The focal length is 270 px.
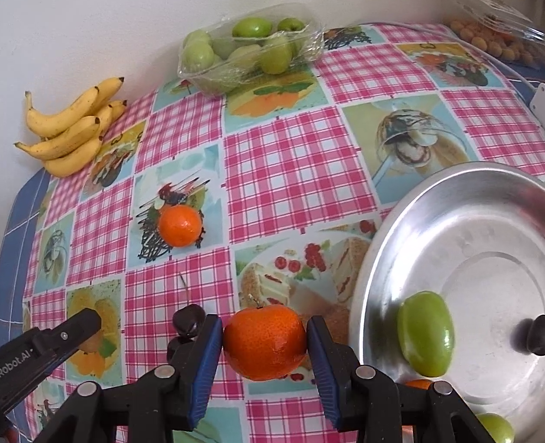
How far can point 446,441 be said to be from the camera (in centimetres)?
3.8

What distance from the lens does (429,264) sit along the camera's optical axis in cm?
16.7

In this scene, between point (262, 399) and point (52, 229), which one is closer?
point (262, 399)

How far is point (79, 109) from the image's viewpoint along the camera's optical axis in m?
0.32

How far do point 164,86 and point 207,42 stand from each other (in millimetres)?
148

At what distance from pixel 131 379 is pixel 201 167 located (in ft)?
0.74

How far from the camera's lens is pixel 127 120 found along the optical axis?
0.38 meters

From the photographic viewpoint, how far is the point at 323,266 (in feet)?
0.63

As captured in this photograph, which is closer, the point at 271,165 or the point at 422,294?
the point at 422,294

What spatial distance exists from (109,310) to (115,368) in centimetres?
6.3

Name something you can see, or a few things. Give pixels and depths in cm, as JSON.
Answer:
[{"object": "steel tray", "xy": [387, 249], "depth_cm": 15.6}, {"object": "held mandarin", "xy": [264, 343], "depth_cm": 9.9}]

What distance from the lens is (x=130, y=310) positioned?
22.4cm

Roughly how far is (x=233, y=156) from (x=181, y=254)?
4.30 inches

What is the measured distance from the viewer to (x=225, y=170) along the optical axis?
25.8 cm

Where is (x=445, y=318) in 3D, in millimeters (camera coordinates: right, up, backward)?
(102, -53, -124)

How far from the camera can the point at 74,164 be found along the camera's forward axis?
35.5 centimetres

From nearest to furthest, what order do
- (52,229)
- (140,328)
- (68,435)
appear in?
(68,435)
(140,328)
(52,229)

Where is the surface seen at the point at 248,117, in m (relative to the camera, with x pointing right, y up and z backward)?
(-0.026, 0.116, -0.279)
